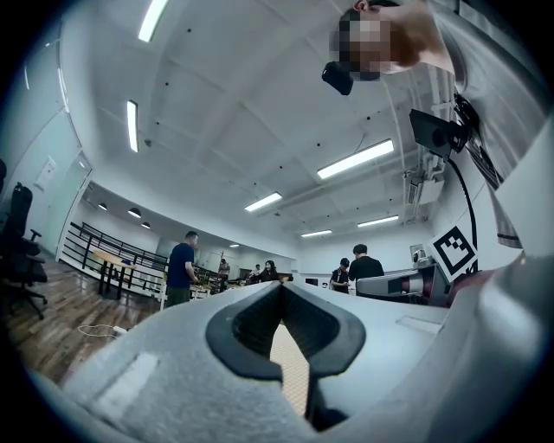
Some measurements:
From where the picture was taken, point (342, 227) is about 4.99 metres away.
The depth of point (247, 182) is 3.78 metres.
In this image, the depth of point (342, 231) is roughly 4.99 metres.
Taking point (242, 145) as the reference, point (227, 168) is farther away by 0.64 metres.
